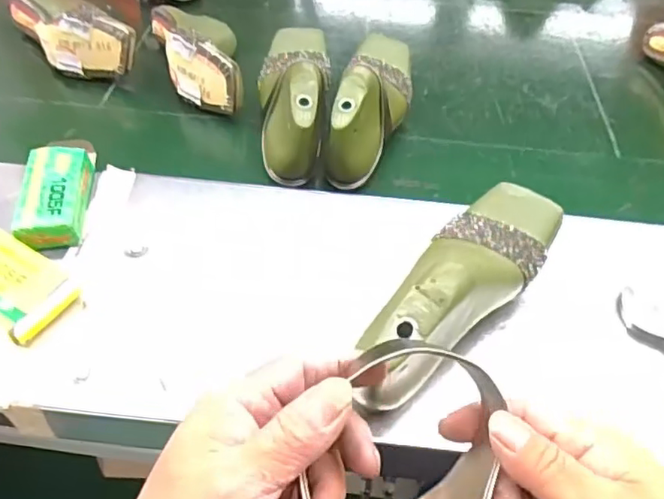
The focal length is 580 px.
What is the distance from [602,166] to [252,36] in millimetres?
496

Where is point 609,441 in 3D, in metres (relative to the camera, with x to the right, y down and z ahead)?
(0.124, 0.086, 0.261)

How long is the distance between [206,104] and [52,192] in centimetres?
24.1

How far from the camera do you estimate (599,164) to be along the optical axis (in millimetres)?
679

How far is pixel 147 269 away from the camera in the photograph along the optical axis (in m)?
0.50

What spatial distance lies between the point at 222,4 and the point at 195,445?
789 millimetres

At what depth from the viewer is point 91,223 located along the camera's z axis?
524mm

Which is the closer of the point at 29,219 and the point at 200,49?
the point at 29,219

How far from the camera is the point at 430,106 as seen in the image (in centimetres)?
74.6

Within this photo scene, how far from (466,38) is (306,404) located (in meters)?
0.76

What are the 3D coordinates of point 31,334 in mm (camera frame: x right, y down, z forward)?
(-225, 63, 438)

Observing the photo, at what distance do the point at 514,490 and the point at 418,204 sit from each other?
296mm

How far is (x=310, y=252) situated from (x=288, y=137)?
0.13 meters

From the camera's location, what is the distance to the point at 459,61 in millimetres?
824

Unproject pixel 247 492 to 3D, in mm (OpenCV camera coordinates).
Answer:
(-33, 95, 230)

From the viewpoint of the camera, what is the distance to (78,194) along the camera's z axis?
518mm

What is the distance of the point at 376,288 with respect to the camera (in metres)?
0.51

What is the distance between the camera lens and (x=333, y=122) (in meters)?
0.57

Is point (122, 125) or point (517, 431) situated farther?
point (122, 125)

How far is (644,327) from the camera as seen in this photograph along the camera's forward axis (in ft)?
1.60

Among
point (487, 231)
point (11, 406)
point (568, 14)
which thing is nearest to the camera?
point (11, 406)

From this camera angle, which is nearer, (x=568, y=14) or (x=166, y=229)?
(x=166, y=229)

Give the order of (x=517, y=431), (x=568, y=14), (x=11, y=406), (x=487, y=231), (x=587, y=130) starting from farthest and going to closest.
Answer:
(x=568, y=14) → (x=587, y=130) → (x=487, y=231) → (x=11, y=406) → (x=517, y=431)
